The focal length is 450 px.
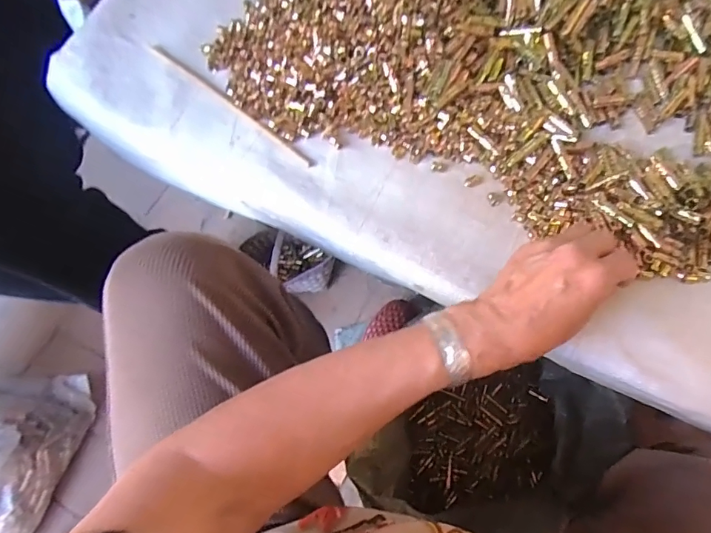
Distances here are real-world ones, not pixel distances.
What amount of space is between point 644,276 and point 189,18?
1.709ft

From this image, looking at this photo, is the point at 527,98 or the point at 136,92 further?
the point at 136,92

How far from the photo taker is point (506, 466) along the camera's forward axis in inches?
22.58

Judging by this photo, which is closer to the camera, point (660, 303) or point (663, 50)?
point (660, 303)

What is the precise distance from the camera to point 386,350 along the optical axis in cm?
29.0

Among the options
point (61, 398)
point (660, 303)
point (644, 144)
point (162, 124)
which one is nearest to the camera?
point (660, 303)

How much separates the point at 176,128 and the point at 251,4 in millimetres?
159

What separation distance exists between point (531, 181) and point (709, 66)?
22.2cm

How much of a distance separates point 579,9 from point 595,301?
314 millimetres

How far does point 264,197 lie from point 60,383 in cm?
61.5

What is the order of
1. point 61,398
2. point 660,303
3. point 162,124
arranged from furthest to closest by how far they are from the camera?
point 61,398 > point 162,124 > point 660,303

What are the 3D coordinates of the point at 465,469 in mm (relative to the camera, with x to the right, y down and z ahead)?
(153, 280, 582)

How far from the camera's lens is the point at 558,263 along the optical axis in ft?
0.974

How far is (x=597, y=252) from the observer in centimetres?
30.1

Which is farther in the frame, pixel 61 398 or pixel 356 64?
pixel 61 398

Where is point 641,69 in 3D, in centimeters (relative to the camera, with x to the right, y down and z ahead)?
(29.3, -19.9, 45.1)

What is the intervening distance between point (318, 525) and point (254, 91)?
0.392 meters

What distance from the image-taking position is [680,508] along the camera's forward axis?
29.8 centimetres

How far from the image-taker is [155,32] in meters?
0.528

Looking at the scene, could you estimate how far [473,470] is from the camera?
579mm

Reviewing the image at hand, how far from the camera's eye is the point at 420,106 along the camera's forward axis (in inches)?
17.29

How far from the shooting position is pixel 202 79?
1.630 ft

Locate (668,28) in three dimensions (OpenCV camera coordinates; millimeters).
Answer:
(317, -238, 448)
